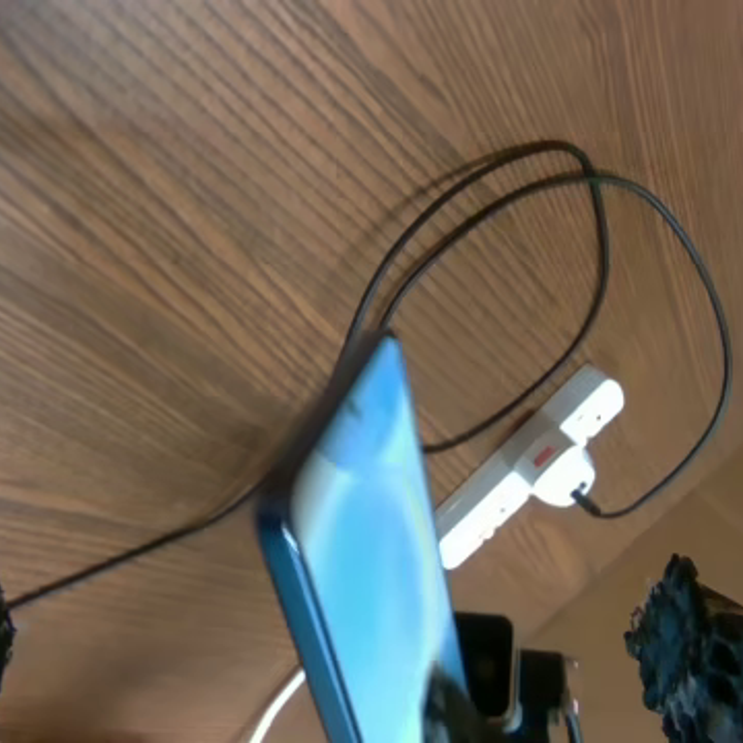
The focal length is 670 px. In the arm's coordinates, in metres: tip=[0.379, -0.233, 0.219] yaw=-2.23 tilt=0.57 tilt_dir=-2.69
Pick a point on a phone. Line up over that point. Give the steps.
Phone: at (347, 533)
Spot straight below the gripper: (271, 509)
Gap right in the image ≈ 0.017 m
Gap up in the image ≈ -0.022 m
Image right, in the arm's axes = (cos(yaw), sin(yaw)) = (cos(-2.23), sin(-2.23)) = (-0.612, -0.790)
Image up, in the arm's axes = (-sin(yaw), cos(yaw)) = (0.790, -0.612)
Move = gap right · image right + gap up · image up = 0.017 · (-0.612, -0.790) + (-0.022) · (0.790, -0.612) = (-0.028, 0.000) m
Goal = tip + move = (0.379, -0.233) + (-0.028, 0.000) = (0.351, -0.233) m
Distance to move = √((-0.028)² + 0.000²) = 0.028 m
Lined up before the move (within 0.02 m)? 0.028 ≥ 0.02, so no
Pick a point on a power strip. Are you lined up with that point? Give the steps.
Power strip: at (539, 465)
Spot straight below the gripper: (271, 509)
Gap right in the image ≈ 0.276 m
Gap up in the image ≈ -0.289 m (measured in the arm's xy plane; from this camera angle, the point appears above the landing spot)
Image right, in the arm's axes = (cos(yaw), sin(yaw)) = (cos(-2.23), sin(-2.23)) = (-0.612, -0.790)
Image up, in the arm's axes = (-sin(yaw), cos(yaw)) = (0.790, -0.612)
Move = gap right · image right + gap up · image up = 0.276 · (-0.612, -0.790) + (-0.289) · (0.790, -0.612) = (-0.397, -0.041) m
Goal = tip + move = (0.379, -0.233) + (-0.397, -0.041) = (-0.018, -0.274) m
Distance to move = √((-0.397)² + (-0.041)²) = 0.399 m
Lined up (within 0.02 m)? 0.399 ≥ 0.02, so no
